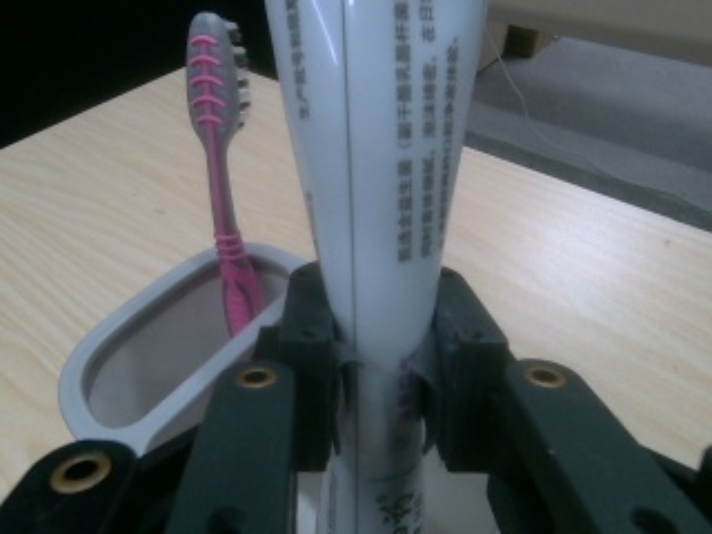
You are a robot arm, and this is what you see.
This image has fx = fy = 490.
Seen from the camera, of the tube at pixel <379, 167> and the toothbrush at pixel <221, 143> the further one is the toothbrush.
Looking through the camera, pixel <252, 208> is about 14 in away.
The depth of pixel <595, 301> is 11 in.
Of the two, pixel <361, 210> and pixel <584, 147>, the one nearest the camera is pixel <361, 210>.
